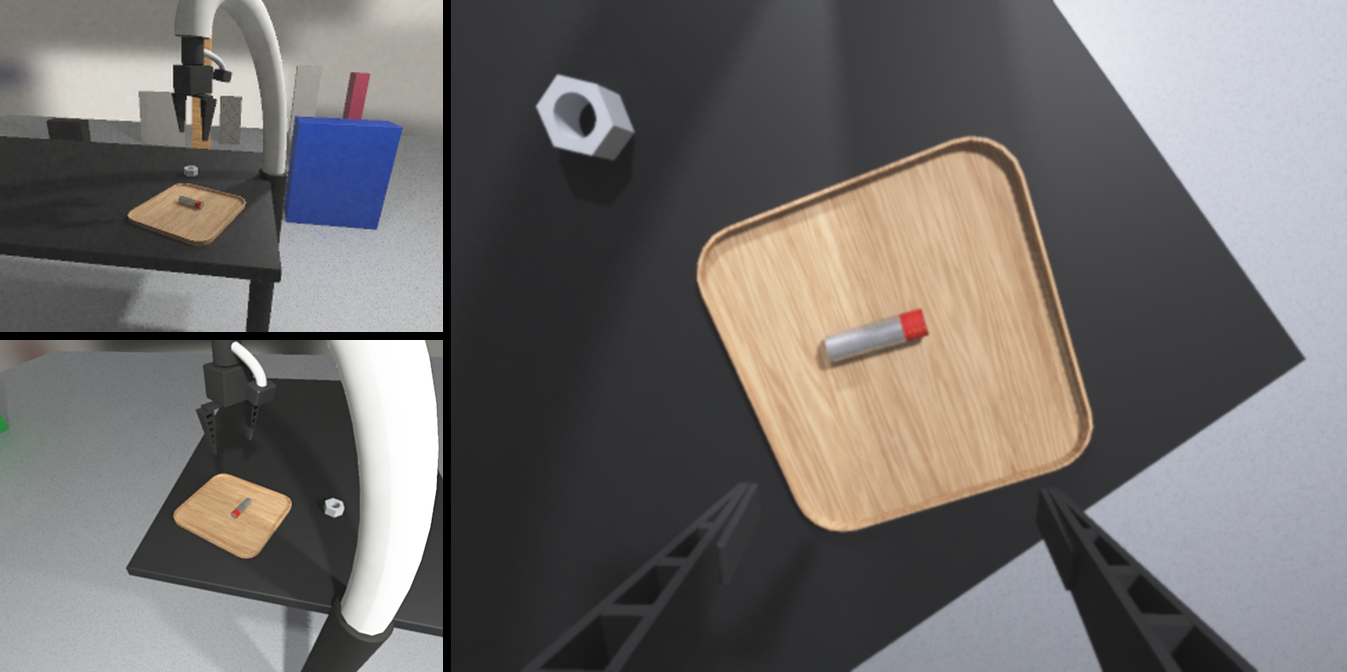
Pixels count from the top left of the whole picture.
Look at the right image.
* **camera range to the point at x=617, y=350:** 31 cm
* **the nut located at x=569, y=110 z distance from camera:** 27 cm
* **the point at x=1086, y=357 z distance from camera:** 30 cm
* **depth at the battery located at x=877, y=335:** 28 cm
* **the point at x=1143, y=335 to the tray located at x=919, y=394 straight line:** 15 cm
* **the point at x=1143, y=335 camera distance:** 30 cm
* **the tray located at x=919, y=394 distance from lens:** 31 cm
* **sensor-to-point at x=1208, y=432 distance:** 113 cm
